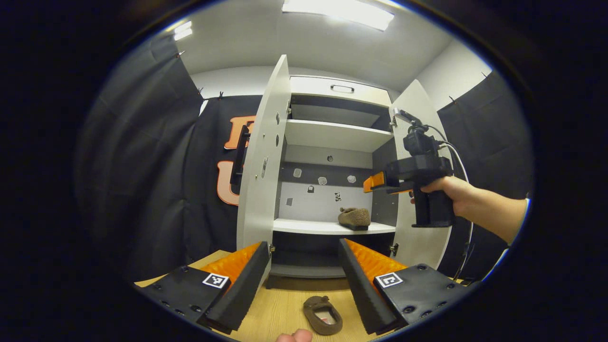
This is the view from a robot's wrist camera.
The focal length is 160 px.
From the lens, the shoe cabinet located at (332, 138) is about 69 cm away.
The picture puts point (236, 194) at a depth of 87 cm.
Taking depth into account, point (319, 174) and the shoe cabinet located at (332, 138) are 21 cm apart.
